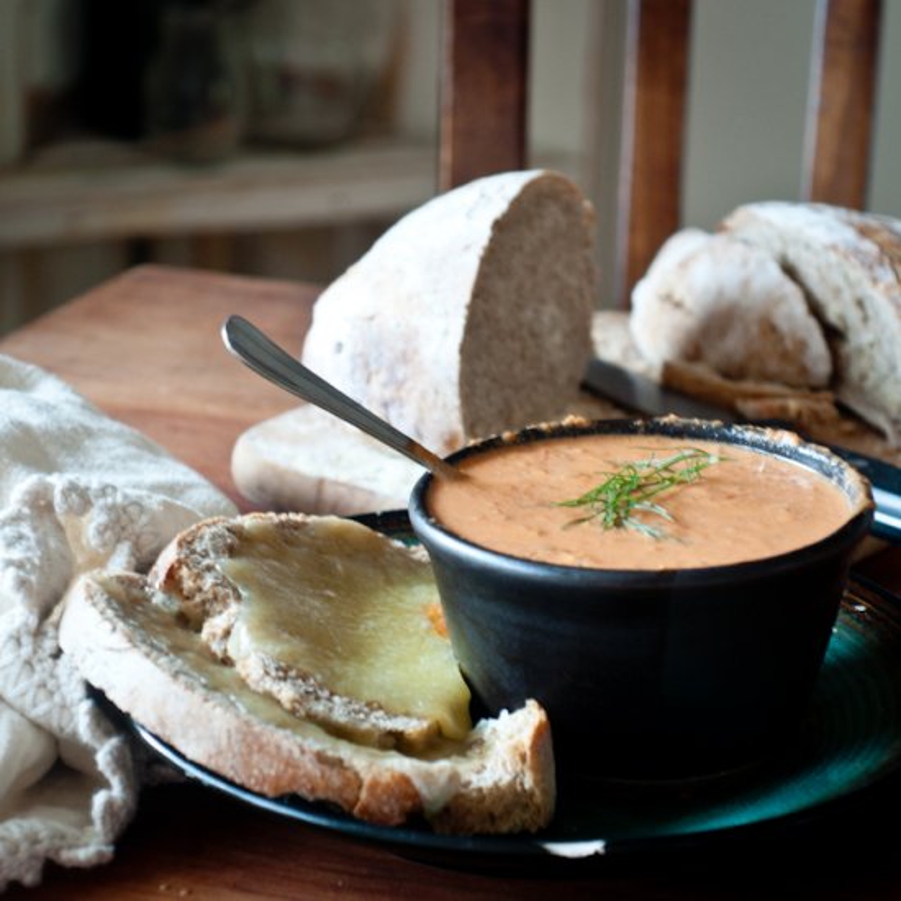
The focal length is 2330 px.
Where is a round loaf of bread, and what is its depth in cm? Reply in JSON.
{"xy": [467, 312], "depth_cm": 86.3}
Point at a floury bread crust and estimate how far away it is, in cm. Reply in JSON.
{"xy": [297, 746], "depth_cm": 55.9}
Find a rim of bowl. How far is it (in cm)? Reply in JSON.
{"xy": [672, 430], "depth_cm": 67.1}
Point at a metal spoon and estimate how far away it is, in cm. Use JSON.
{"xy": [320, 392], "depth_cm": 66.8}
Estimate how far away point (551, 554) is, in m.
0.589
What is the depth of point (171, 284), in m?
1.195
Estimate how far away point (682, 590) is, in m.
0.569
